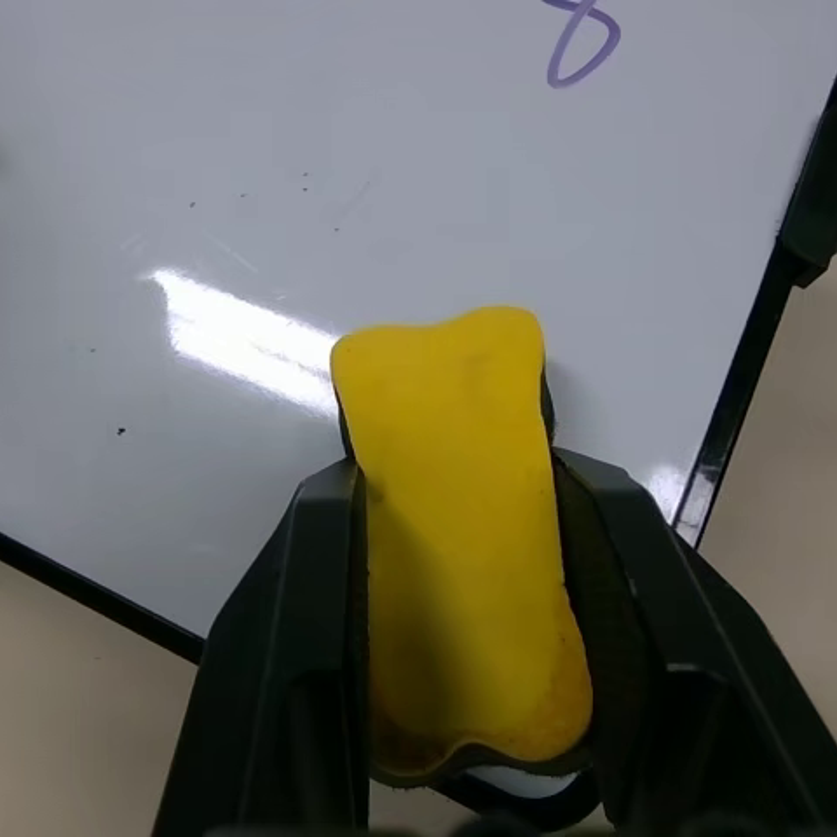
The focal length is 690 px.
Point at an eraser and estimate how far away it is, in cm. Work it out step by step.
Position in the image: (461, 522)
Opposite edges: (438, 323), (486, 758)
Size in the image = sqrt((486 - 438)^2 + (758 - 323)^2) = 438 px
True size: about 6.2 cm
Distance from the camera = focal length * true size / size in the image = 690 * 6.2 / 438 = 9.8 cm
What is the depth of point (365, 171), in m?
0.144
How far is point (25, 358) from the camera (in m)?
0.141
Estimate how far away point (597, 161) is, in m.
0.139
